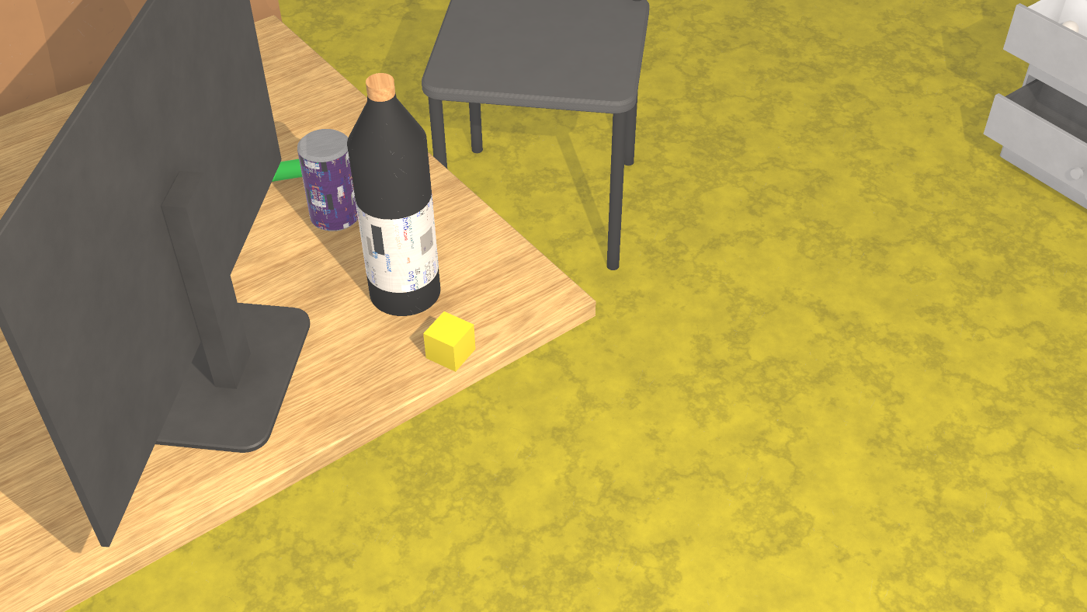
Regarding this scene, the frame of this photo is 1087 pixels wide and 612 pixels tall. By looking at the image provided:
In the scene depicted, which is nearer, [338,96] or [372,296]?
[372,296]

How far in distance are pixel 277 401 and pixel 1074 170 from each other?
6.594 feet

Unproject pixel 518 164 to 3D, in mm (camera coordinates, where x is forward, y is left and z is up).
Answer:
(3033, 62, 351)

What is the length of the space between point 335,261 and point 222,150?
0.811 feet

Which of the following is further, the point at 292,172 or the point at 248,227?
the point at 292,172

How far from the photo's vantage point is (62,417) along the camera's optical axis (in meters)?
1.042

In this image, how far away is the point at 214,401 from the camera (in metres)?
1.380

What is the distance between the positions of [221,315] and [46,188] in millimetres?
362

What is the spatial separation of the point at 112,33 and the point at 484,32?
968mm

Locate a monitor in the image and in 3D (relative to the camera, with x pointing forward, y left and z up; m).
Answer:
(151, 258), at (1.195, 0.383, 0.047)

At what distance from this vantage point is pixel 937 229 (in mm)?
2850

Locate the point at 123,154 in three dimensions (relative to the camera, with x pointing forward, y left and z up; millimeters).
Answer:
(1117, 383, 138)

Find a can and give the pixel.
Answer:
(328, 179)

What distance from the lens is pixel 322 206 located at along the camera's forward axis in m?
1.565

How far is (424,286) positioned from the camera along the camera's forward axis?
1.468 metres

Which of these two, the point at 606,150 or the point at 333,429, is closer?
the point at 333,429

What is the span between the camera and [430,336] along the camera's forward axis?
55.34 inches

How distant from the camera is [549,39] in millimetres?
2596

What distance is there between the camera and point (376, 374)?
4.663 feet
